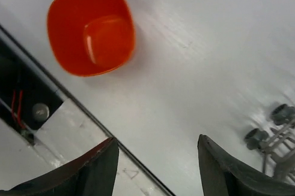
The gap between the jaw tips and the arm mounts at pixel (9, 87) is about 32.7 centimetres.
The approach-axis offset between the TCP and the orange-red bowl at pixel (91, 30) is 24.7 centimetres.
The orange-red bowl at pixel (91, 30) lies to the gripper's left.
